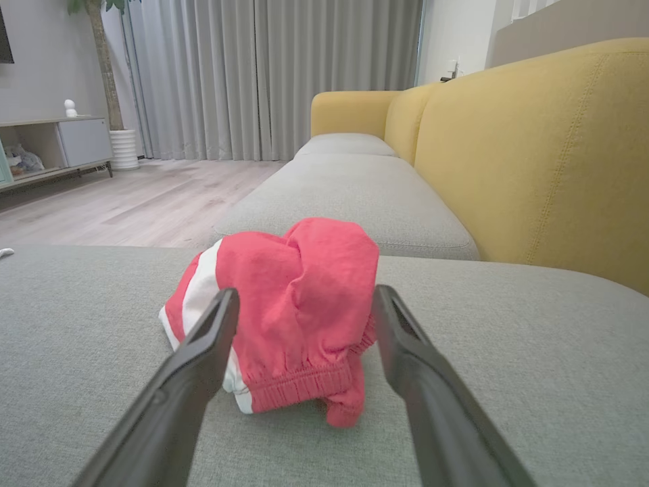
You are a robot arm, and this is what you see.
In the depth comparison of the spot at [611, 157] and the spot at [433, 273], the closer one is the spot at [433, 273].
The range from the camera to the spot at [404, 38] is 3292 mm.
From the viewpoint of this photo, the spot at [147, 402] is 62 mm away.
